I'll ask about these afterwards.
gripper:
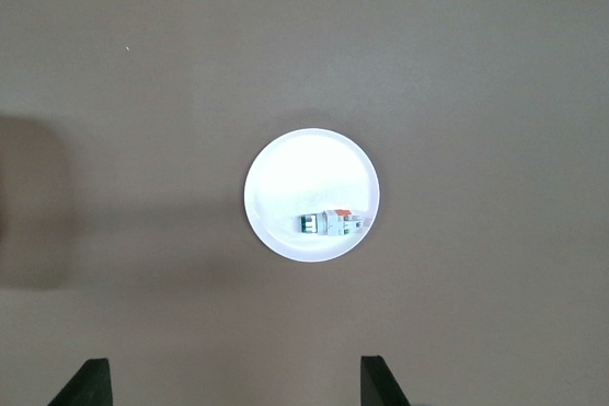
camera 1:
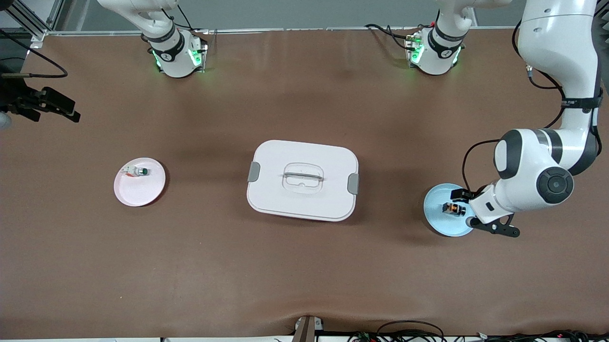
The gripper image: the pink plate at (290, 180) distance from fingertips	44.0 cm
